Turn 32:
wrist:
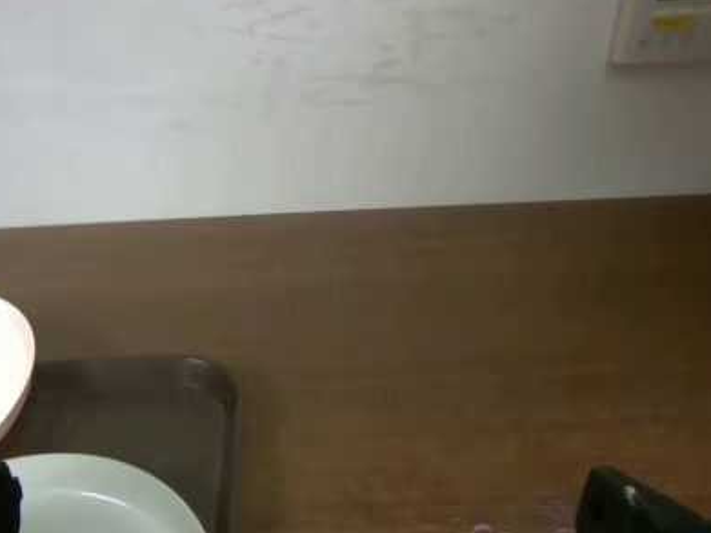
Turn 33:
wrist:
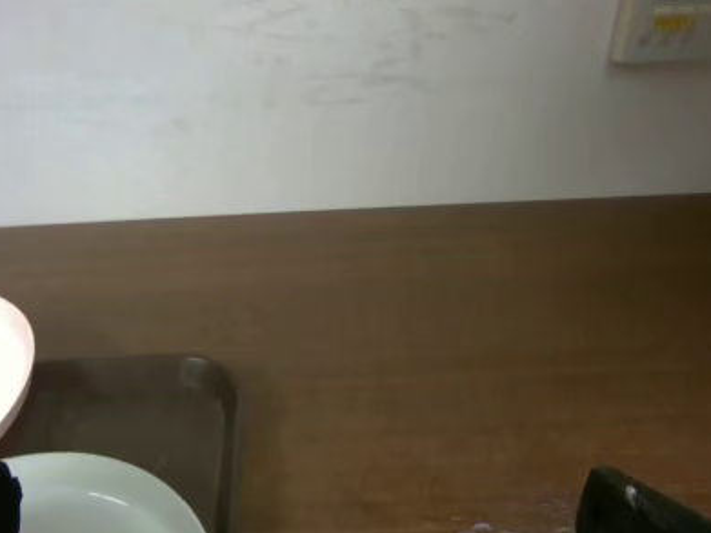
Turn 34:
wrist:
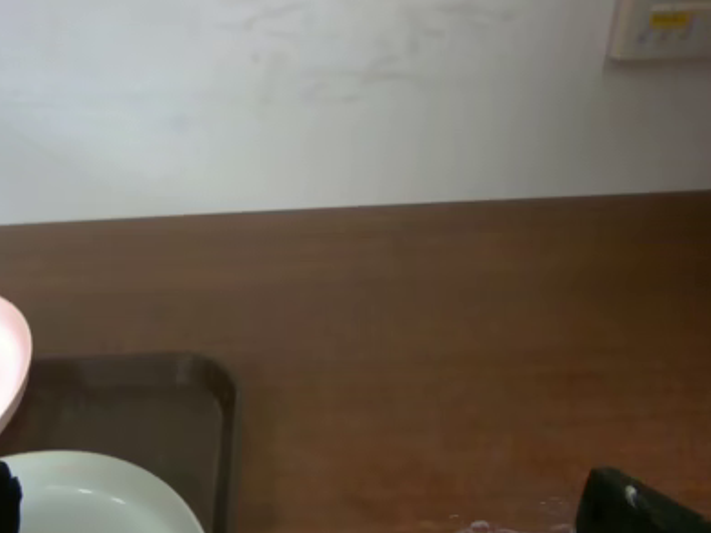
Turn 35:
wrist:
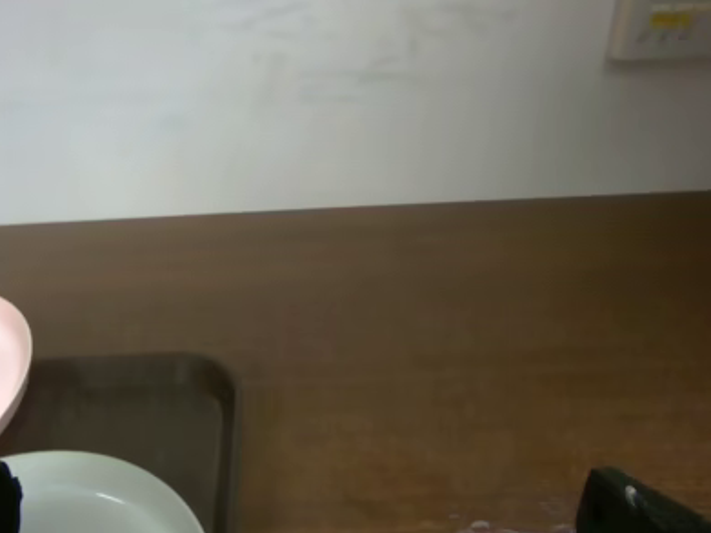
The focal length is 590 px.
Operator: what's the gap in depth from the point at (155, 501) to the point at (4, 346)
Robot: 7.4 cm.
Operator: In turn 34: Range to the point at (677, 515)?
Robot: 7.8 cm.
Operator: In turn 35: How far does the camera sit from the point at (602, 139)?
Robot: 63.8 cm.
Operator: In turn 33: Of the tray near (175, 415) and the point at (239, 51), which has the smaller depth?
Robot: The tray near (175, 415).
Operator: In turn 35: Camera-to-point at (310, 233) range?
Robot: 57.6 cm.
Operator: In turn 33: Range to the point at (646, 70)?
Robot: 60.8 cm.
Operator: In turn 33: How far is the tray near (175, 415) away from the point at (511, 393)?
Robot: 20.9 cm.
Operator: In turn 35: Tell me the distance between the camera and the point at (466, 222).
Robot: 60.5 cm.
